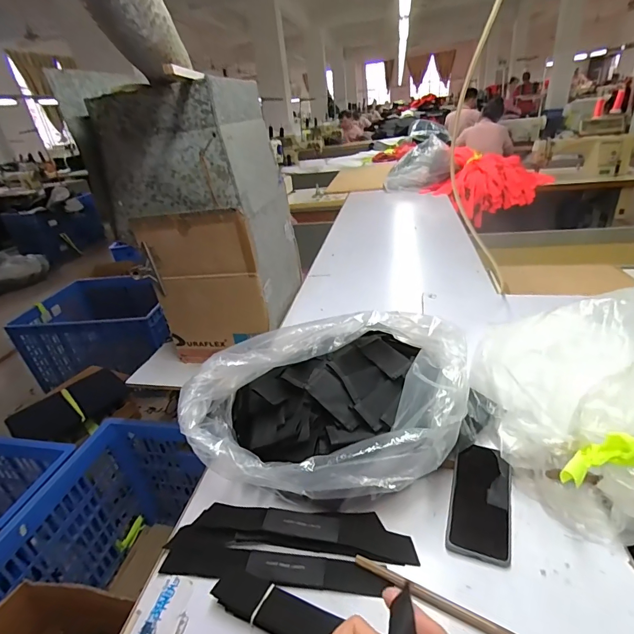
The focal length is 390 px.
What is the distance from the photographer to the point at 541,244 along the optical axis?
133.7cm

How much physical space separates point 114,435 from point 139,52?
1018 millimetres

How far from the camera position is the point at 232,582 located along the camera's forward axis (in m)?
0.493

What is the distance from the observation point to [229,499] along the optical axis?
62.4cm

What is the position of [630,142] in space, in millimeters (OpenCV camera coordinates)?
(1732, -964, 2131)

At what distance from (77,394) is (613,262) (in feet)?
6.133

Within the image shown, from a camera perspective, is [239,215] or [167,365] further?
[167,365]

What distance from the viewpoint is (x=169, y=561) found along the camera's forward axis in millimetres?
525

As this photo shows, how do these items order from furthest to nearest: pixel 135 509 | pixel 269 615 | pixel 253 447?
pixel 135 509, pixel 253 447, pixel 269 615

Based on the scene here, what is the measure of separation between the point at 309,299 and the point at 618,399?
0.817 metres

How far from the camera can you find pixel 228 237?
0.905m

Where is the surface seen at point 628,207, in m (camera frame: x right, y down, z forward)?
(1.790, -0.631, 2.214)

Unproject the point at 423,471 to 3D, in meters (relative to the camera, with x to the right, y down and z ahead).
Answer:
(0.146, 0.212, 0.529)

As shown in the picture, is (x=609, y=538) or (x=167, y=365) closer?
(x=609, y=538)

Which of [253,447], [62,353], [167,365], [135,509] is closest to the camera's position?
[253,447]

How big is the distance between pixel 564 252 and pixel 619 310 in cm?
87.9

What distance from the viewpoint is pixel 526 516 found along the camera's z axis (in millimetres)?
534

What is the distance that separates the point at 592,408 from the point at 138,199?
0.995 metres

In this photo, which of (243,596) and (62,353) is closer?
(243,596)

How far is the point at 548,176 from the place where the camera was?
7.615 feet

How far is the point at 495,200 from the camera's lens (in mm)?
2180

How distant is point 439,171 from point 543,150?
0.605 metres

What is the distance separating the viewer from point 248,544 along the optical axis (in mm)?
529
